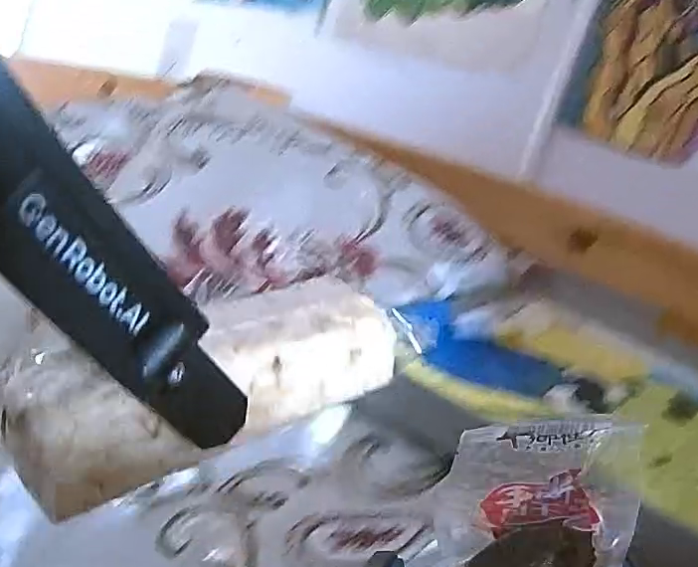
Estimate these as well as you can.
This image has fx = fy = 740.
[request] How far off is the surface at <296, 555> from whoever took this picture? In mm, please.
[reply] 323 millimeters
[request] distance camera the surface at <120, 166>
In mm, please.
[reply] 544 millimeters
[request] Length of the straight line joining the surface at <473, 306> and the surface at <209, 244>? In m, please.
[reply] 0.200 meters
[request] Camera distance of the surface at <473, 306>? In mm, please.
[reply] 552 millimeters
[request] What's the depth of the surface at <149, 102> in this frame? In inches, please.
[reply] 25.5 inches
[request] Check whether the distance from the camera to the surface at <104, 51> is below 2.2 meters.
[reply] yes
